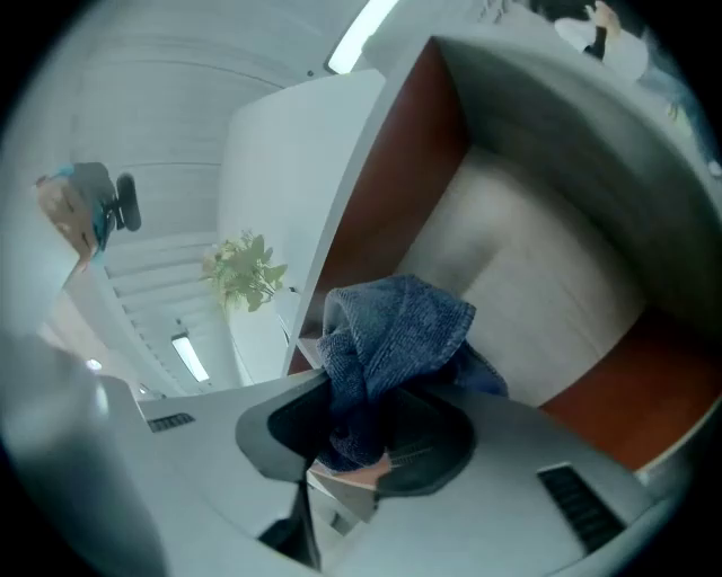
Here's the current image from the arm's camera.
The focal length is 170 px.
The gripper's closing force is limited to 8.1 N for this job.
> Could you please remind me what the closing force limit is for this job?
The closing force limit is 8.1 N.
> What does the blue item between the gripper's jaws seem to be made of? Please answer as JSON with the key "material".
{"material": "fabric"}
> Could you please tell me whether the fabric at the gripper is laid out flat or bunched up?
Bunched up
> How far apart, point to point, are the cloth at (396, 339) and the surface at (368, 200)? [inches]
Approx. 4 inches.
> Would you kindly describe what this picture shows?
A fisheye wrist view shows a gripper with a crumpled blue cloth at its jaws beside an open box-like compartment with reddish-brown sides, with a leafy plant and ceiling lights in the background.
